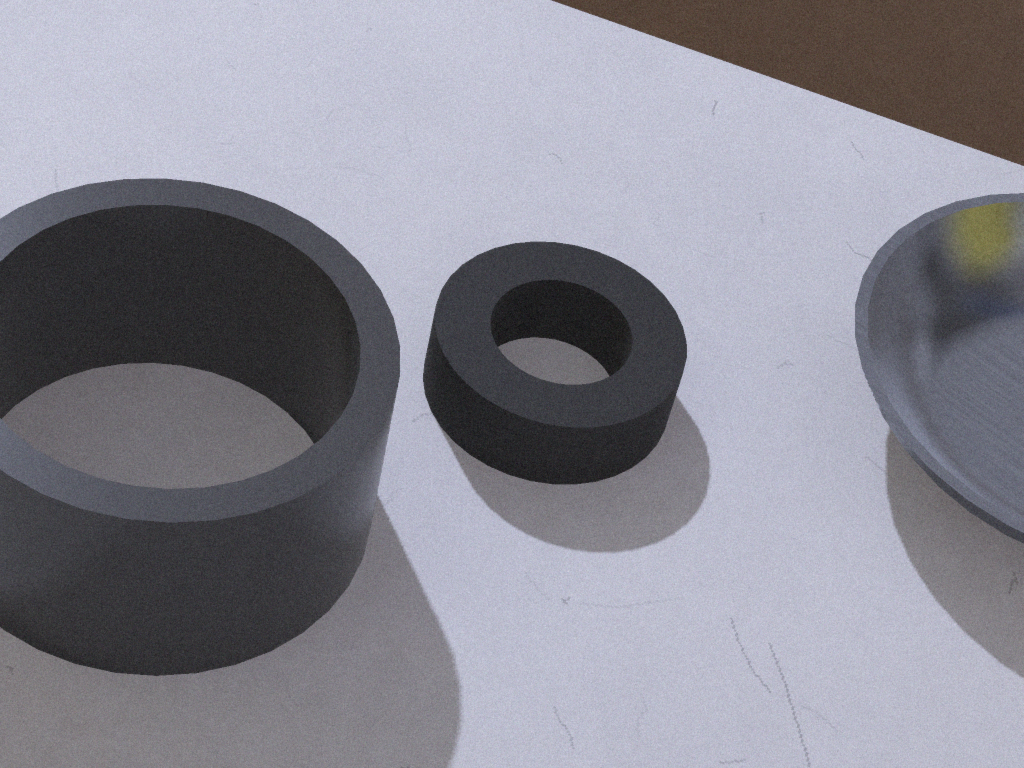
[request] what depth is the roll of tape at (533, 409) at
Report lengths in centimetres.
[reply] roughly 50 centimetres
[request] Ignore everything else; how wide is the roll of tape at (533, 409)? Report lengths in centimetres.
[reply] roughly 6 centimetres
